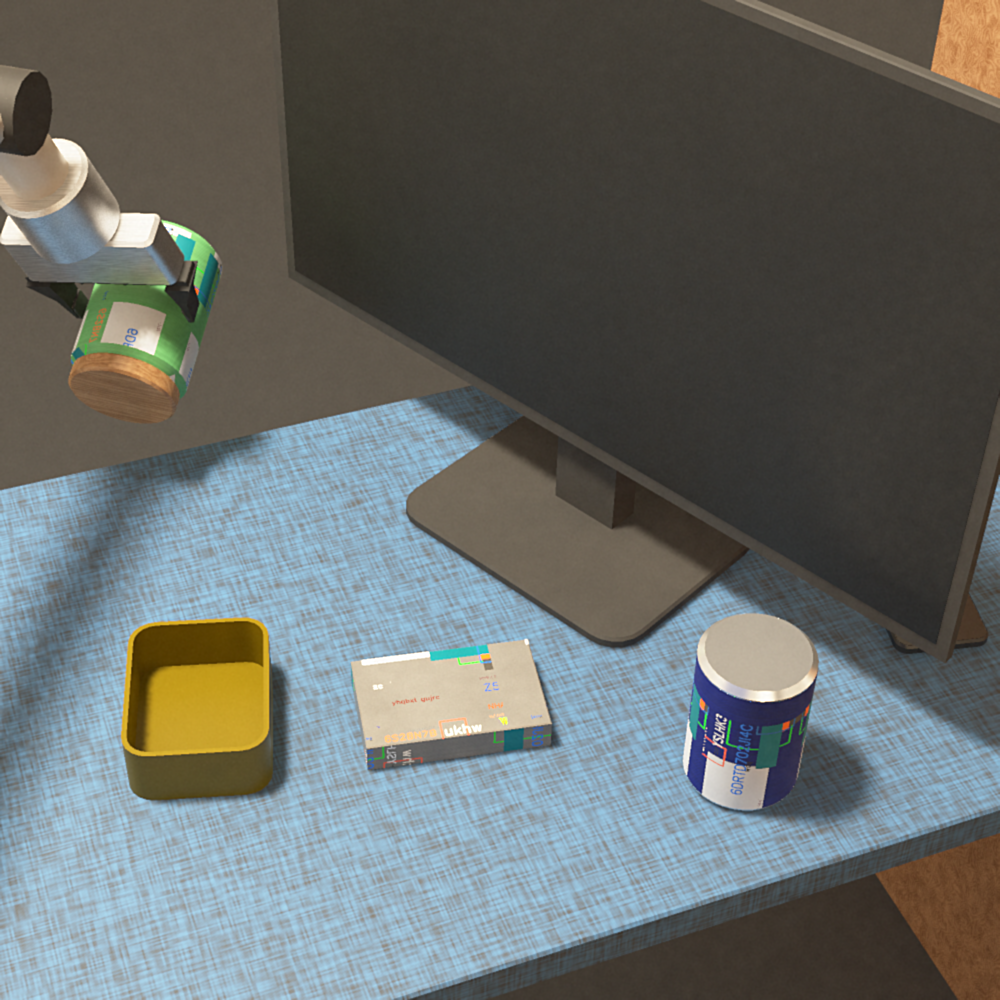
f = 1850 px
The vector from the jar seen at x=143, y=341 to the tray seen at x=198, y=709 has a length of 0.27 metres.
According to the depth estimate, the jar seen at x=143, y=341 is 1.32 metres from the camera.
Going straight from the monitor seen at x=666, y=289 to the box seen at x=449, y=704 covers 0.30 metres.
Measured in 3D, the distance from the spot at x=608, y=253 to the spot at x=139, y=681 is 0.42 metres.
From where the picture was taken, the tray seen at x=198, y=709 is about 1.23 metres away.
